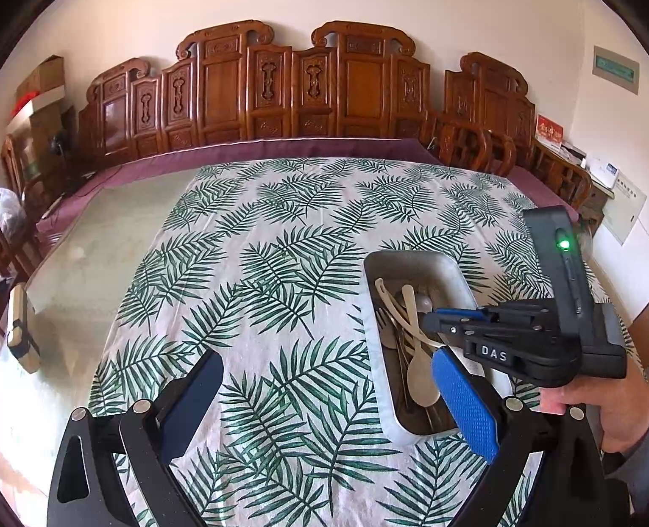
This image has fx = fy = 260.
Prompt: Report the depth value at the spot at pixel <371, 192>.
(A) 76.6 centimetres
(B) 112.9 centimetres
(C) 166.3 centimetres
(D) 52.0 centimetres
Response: D

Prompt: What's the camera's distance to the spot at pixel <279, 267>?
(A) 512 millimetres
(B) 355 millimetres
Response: B

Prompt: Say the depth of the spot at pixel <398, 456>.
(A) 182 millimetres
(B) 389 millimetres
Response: A

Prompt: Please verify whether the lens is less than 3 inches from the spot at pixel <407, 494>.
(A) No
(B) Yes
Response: A

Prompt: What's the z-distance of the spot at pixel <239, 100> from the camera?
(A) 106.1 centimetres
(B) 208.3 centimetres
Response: A

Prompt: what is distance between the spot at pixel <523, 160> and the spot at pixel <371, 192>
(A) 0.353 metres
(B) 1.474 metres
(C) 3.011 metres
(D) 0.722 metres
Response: B

